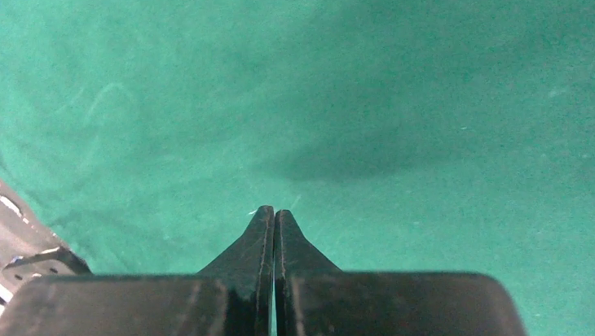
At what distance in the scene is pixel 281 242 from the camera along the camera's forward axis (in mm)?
101

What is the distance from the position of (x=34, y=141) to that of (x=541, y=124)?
228 mm

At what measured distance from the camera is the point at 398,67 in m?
0.128

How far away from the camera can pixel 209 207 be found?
184 millimetres

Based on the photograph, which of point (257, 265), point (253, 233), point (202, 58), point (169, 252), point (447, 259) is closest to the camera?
point (257, 265)

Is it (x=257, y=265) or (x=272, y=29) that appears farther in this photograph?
(x=272, y=29)

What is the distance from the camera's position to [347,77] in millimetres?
132

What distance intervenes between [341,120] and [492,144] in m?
0.059

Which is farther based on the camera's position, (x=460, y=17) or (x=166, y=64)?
(x=166, y=64)

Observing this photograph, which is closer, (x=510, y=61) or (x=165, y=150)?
(x=510, y=61)

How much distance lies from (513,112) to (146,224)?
0.616 ft

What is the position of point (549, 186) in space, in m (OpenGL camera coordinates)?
(0.103, -0.008, -0.148)

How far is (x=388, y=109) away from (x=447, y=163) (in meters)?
0.036

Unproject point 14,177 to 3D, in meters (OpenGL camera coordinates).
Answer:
(-0.162, -0.006, -0.192)

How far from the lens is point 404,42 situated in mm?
122

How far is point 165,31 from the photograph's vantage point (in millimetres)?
131

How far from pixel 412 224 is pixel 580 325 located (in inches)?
4.71

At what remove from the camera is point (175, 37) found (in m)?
0.132

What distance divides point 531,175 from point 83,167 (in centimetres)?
21.0

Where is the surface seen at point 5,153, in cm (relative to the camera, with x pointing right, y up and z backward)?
(-15.7, 0.8, -18.1)

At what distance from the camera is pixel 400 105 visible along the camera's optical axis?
0.446 feet

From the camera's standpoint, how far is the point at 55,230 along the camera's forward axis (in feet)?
0.711

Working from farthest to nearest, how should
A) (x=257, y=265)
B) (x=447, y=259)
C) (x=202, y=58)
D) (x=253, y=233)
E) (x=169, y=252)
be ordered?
(x=169, y=252), (x=447, y=259), (x=202, y=58), (x=253, y=233), (x=257, y=265)
